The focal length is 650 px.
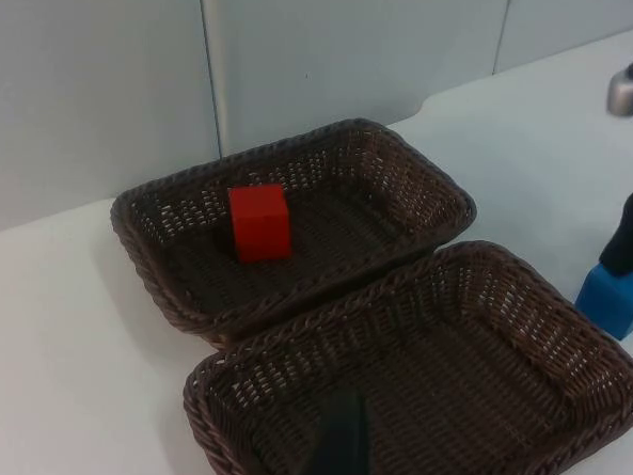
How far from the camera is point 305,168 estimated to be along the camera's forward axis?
2.186 feet

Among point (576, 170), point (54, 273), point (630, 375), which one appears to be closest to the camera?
point (630, 375)

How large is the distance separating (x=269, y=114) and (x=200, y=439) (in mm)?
411

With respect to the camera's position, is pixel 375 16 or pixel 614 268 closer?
pixel 614 268

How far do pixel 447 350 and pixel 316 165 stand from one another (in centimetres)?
24.1

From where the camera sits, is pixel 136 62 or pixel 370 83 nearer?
pixel 136 62

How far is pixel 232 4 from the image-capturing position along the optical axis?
629 millimetres

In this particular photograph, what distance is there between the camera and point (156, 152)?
0.689m

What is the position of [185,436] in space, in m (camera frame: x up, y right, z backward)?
(-0.150, -0.099, -0.491)

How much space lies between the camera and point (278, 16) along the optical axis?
66.3 centimetres

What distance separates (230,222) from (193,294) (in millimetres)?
97

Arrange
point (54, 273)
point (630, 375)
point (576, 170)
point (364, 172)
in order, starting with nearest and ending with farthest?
point (630, 375), point (54, 273), point (364, 172), point (576, 170)

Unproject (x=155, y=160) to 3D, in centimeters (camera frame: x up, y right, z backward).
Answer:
(8.1, -17.0, -69.5)

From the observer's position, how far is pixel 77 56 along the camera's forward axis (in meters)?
0.586

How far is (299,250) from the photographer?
0.615 metres

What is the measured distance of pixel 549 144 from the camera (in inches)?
30.49

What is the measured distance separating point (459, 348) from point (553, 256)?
16.6 cm

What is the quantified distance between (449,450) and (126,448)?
0.237m

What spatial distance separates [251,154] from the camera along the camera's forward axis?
639mm

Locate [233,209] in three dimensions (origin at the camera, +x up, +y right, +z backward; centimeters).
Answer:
(2.4, -7.3, -57.7)

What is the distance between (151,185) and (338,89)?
0.887 feet

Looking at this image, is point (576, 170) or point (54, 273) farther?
point (576, 170)

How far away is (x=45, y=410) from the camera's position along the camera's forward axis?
19.95 inches
